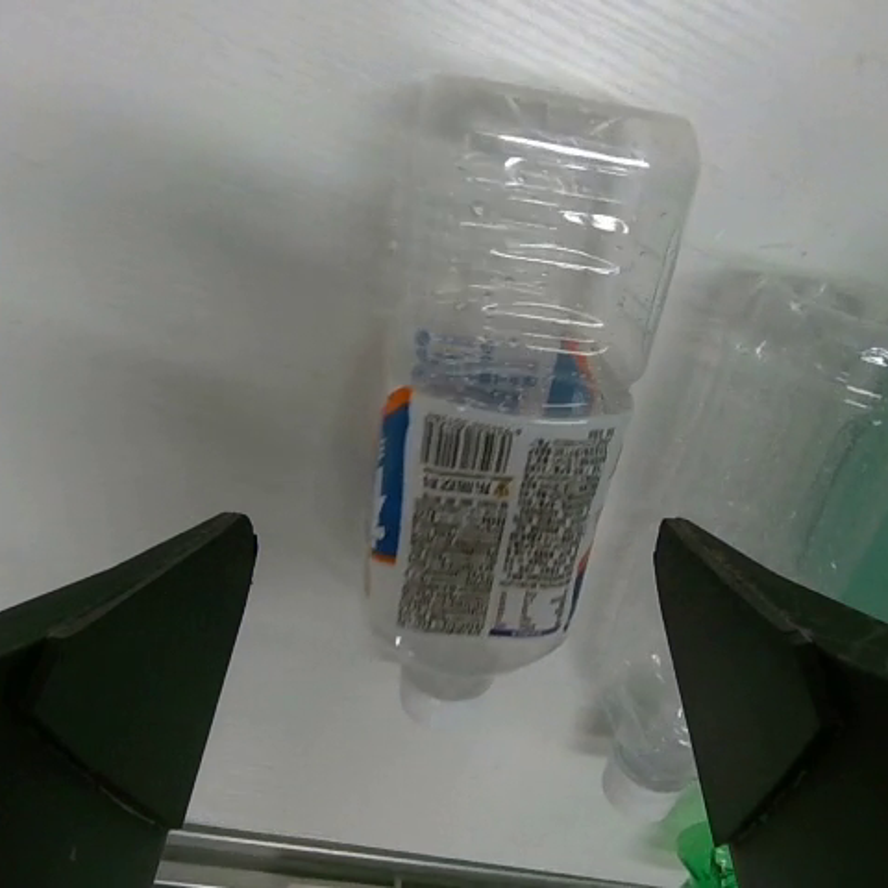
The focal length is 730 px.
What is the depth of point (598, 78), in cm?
19.4
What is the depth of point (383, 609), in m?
0.200
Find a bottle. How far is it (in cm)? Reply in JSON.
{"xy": [546, 202], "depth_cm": 20.8}
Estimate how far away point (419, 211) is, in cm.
20.6
